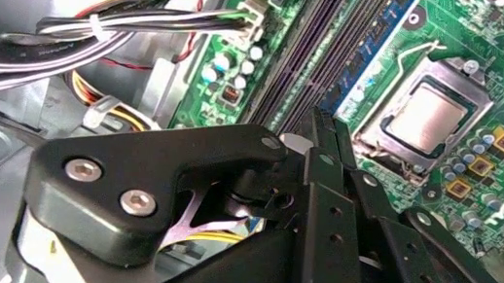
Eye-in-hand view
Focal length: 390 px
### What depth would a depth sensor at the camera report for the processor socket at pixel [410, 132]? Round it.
approx. 8 in

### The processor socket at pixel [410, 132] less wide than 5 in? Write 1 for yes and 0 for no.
1

